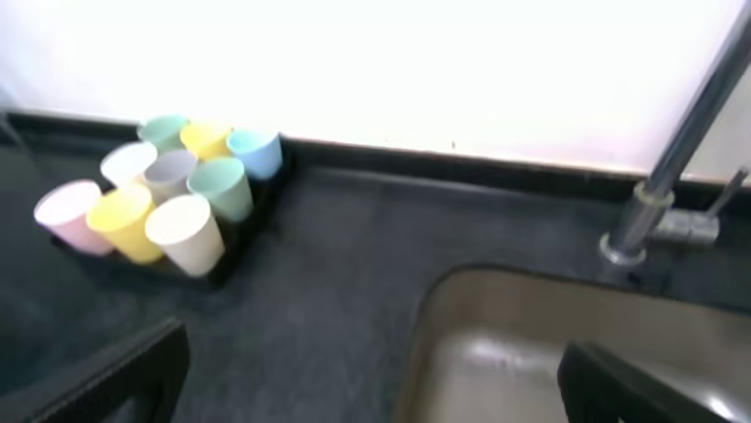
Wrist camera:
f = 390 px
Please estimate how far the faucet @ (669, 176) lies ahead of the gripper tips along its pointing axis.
About 28.0 centimetres
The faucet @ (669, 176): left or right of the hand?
Right
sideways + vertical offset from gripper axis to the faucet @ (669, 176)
28.5 centimetres to the right, then 7.1 centimetres down
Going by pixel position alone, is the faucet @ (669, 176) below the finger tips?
No
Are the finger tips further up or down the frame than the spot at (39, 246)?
Down
